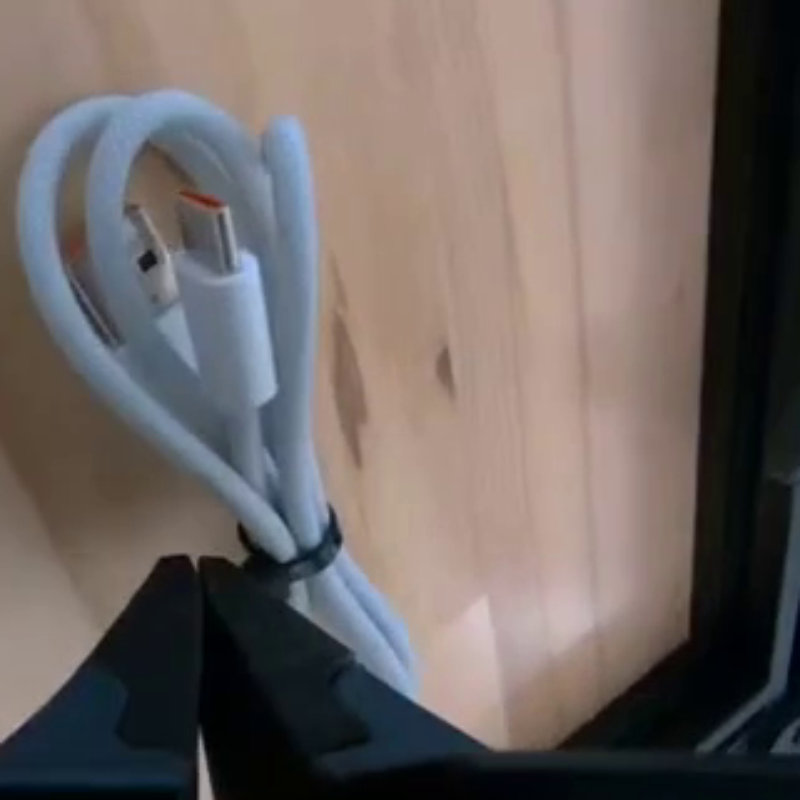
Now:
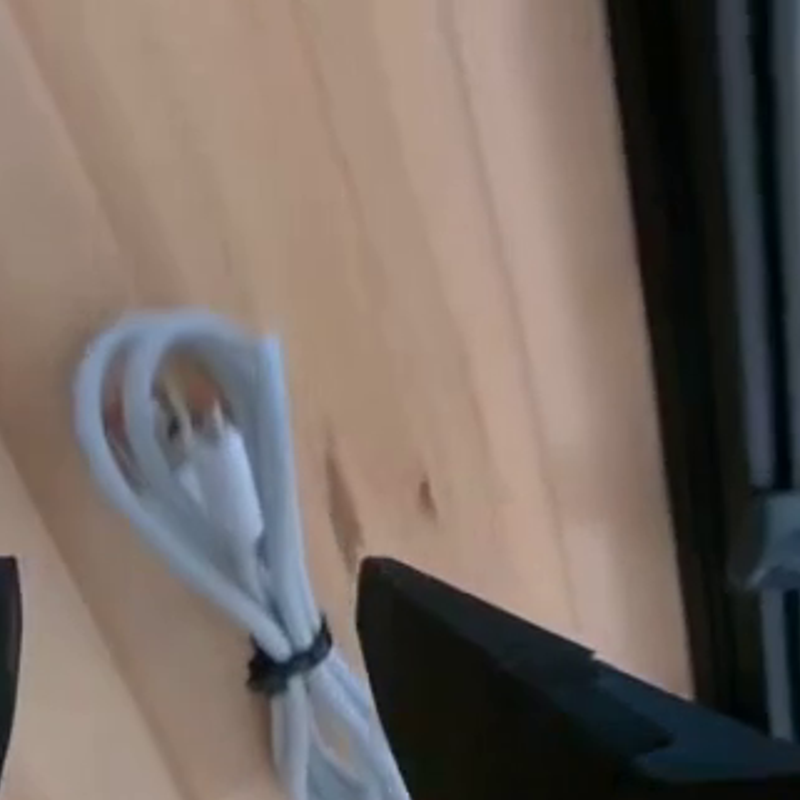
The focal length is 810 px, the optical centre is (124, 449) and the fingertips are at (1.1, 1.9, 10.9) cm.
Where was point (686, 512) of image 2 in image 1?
[727, 389]
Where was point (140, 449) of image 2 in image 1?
[111, 289]
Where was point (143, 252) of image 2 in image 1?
[112, 24]
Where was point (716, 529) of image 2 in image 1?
[757, 409]
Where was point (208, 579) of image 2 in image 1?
[197, 460]
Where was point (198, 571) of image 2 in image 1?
[185, 451]
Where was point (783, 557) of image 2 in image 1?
out of view
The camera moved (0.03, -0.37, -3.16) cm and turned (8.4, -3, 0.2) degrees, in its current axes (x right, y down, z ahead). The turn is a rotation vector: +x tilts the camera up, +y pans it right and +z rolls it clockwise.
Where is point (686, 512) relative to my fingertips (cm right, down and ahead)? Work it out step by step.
In image 1: (727, 389)
Lens distortion: small
Corrected for the turn = (727, 389) rotated by (-8.4, 3, -0.2) degrees = (795, 506)
Parallax in x = 795 - 686 = 109 px
Pixels from centre = 795 - 124 = 671 px
Depth = (focal length * move right - pixels from centre * move ahead) / parallax = (810 * 0.03 - 671 * (-3.16)) / 109 = (24.3 - (-2120.36)) / 109 = 2144.66 / 109 = 19.7 cm
Right of the camera ~ 13.9 cm
Down from the camera ~ 1.5 cm
From the fingertips = (right, down, depth) - fingertips = (13.9, 1.5, 19.7) - (1.1, 1.9, 10.9) = (12.8, -0.4, 8.8) cm
Between the fingers? no
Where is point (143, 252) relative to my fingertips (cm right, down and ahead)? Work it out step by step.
In image 1: (112, 24)
Lens distortion: small
Corrected for the turn = (112, 24) rotated by (-8.4, 3, -0.2) degrees = (153, 165)
Parallax in y = 165 - 252 = -87 px
Pixels from centre = 165 - 449 = -284 px
Depth = (focal length * move down - pixels from centre * move ahead) / parallax = (810 * (-0.37) - (-284) * (-3.16)) / (-87) = (-299.7 - 897.44) / (-87) = -1197.14 / (-87) = 13.8 cm
Right of the camera = (x - centre x) * depth / focal length = (143 - 124) * 13.8 / 810 = 0.3 cm
Down from the camera = (y - centre y) * depth / focal length = (252 - 449) * 13.8 / 810 = -3.4 cm
From the fingertips = (right, down, depth) - fingertips = (0.3, -3.4, 13.8) - (1.1, 1.9, 10.9) = (-0.8, -5.3, 2.9) cm
Between the fingers? no
